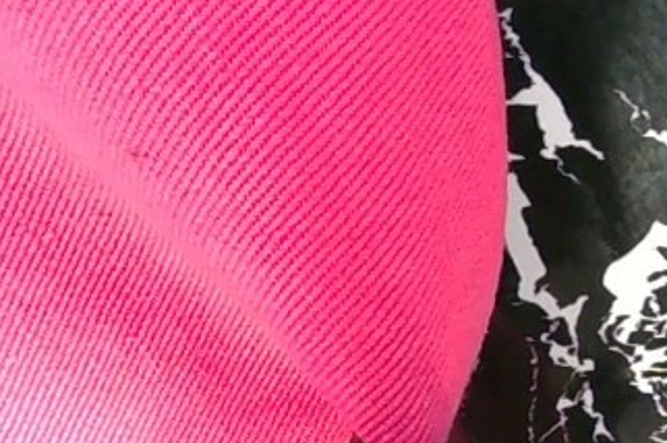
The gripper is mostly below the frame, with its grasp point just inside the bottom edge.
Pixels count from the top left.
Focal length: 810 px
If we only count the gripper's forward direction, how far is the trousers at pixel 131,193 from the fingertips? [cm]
1.4 cm

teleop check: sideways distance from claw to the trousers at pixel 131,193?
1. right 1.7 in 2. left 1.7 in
2

